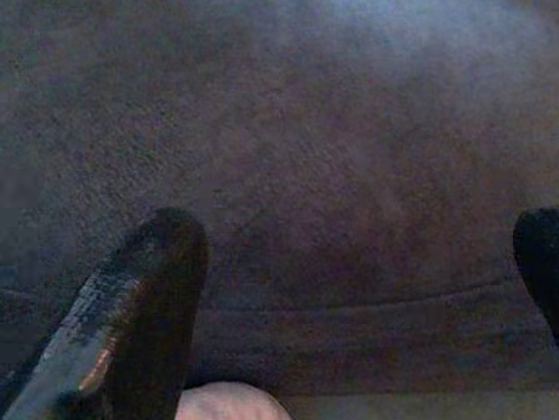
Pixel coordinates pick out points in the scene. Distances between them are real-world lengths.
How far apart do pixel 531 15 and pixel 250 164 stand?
10.97 inches

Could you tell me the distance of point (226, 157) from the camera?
269mm

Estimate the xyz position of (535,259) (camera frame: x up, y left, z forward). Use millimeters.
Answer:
(-10, -50, 92)

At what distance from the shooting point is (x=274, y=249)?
0.849 feet

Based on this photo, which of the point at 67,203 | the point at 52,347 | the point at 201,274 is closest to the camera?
the point at 52,347

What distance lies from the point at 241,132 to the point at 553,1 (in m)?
0.321

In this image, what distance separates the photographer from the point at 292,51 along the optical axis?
1.010ft

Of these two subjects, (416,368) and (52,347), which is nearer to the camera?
(52,347)

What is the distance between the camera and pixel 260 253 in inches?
10.16

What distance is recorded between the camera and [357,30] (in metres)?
0.325

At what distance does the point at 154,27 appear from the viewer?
1.035ft

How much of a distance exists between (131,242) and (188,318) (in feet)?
0.057

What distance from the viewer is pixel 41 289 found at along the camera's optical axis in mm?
254

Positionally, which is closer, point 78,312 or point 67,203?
point 78,312

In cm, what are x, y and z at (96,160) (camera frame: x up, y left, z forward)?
(2.6, 9.7, 26.5)

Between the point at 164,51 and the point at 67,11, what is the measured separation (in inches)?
3.02

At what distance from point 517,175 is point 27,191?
277 mm

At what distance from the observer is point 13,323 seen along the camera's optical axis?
0.855 ft

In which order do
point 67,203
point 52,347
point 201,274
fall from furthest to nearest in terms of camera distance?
1. point 67,203
2. point 201,274
3. point 52,347

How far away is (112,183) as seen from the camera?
10.25 inches

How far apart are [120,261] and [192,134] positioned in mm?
206

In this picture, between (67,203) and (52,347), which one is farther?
(67,203)

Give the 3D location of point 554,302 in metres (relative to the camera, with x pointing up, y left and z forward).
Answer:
(-0.017, -0.051, 0.086)
